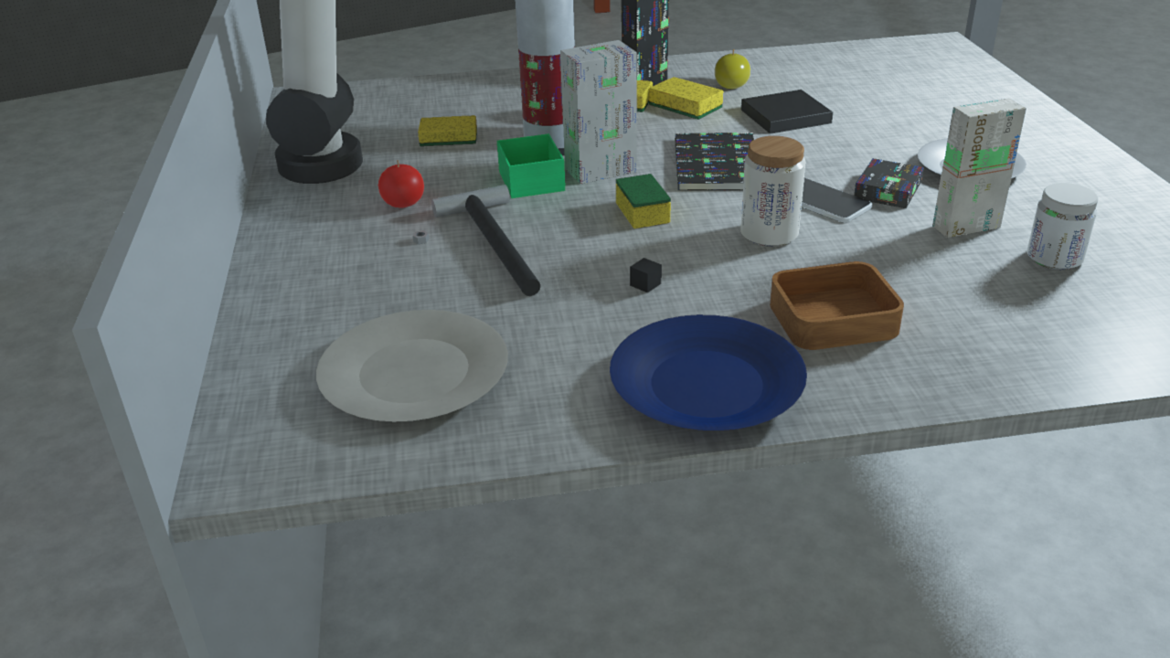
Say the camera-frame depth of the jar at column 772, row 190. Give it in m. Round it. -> 1.4 m
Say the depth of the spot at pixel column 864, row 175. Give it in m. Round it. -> 1.5 m
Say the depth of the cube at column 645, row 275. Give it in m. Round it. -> 1.3 m
